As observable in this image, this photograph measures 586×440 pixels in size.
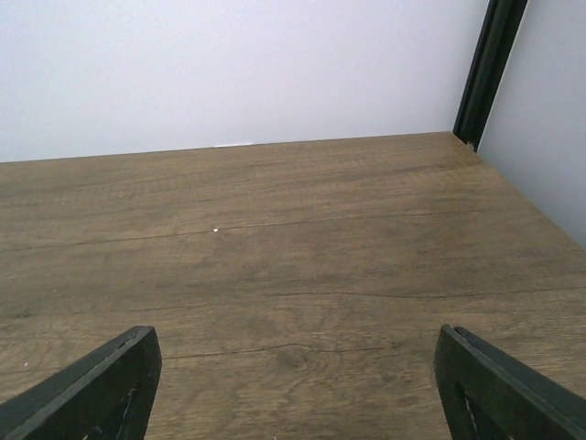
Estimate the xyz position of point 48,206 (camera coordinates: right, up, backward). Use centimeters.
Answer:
(-24.3, 1.3, -35.4)

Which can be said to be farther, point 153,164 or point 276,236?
point 153,164

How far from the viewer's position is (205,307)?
0.251m

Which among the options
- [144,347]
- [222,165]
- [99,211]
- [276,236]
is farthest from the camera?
[222,165]

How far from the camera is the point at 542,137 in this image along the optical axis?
39.0 centimetres

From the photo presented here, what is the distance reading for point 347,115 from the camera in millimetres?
489

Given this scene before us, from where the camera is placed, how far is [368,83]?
1.523 ft

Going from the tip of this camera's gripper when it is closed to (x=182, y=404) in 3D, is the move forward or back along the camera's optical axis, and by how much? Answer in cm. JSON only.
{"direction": "forward", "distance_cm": 10.1}

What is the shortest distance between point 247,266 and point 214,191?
12.0 cm

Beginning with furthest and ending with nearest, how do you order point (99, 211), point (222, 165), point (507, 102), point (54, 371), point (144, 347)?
point (507, 102), point (222, 165), point (99, 211), point (54, 371), point (144, 347)

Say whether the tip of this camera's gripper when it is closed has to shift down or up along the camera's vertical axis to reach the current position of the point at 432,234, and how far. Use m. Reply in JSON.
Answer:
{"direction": "up", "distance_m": 0.022}

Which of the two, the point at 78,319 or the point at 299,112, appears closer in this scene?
the point at 78,319

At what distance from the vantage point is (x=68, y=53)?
397 mm

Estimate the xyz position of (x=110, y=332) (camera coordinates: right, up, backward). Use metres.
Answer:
(-0.120, -0.074, -0.235)

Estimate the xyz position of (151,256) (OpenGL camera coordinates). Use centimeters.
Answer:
(-11.5, -3.0, -29.4)

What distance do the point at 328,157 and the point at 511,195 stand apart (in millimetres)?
197

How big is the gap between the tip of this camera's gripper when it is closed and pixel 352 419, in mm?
123

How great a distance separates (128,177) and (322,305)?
10.79 inches

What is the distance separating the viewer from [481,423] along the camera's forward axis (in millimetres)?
79

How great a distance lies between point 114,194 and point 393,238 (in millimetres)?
281

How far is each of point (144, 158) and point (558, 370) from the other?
438 mm

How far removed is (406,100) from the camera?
0.486 meters

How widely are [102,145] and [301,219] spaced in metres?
0.312

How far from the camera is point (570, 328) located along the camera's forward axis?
0.231 metres

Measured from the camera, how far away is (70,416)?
0.064 meters

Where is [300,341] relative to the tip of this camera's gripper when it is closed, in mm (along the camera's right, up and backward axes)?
(4, -43, -133)
